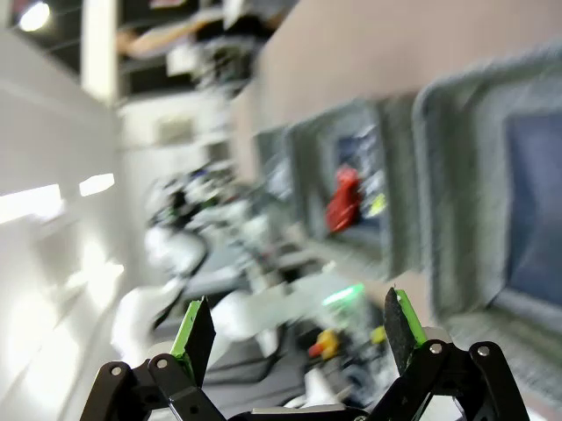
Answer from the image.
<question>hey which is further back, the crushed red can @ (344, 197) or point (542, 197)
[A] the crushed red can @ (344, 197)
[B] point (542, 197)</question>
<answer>A</answer>
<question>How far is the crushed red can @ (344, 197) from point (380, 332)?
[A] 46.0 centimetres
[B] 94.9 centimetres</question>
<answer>A</answer>
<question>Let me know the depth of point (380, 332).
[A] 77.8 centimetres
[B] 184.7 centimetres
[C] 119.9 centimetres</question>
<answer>A</answer>
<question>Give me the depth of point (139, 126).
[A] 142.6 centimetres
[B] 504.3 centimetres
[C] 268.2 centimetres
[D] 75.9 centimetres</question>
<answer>B</answer>
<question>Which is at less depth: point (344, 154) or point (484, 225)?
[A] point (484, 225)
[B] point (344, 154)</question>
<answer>A</answer>
